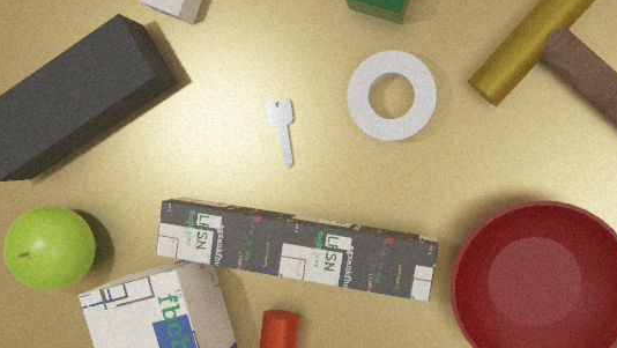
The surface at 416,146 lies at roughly 46 cm from the camera.
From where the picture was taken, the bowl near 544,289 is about 45 cm away.
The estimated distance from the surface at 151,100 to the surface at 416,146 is 20 cm.
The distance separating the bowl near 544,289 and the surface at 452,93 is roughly 15 cm.
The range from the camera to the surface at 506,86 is 43 cm.
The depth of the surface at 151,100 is 50 cm.
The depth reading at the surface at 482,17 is 45 cm.
